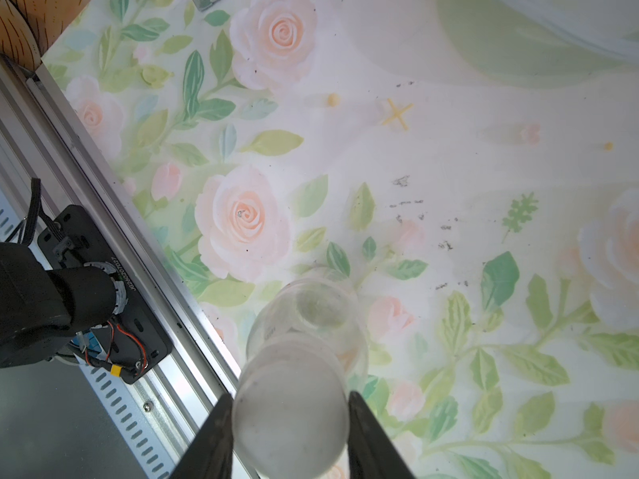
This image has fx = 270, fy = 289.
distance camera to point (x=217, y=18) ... 28.1 cm
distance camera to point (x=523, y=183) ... 26.9 cm
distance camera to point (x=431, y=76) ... 27.3 cm
